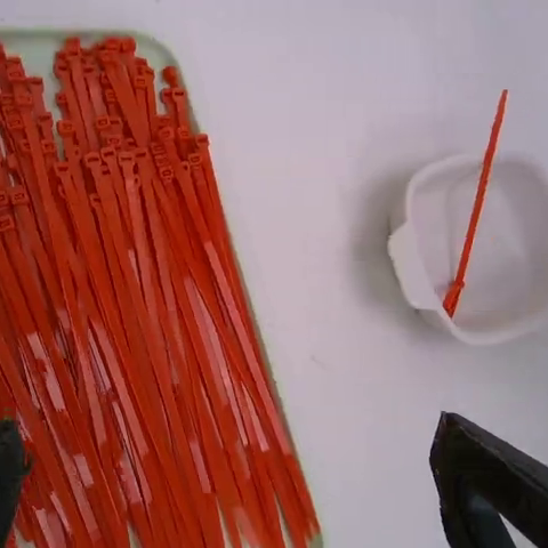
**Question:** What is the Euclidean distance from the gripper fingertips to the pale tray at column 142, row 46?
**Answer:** Around 28.7 cm.

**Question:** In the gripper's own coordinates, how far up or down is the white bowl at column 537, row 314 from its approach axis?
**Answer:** 11.3 cm down.

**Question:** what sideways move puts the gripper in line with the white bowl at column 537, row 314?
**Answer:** 25.3 cm right.

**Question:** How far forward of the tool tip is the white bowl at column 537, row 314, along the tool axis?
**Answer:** Around 24.1 cm.

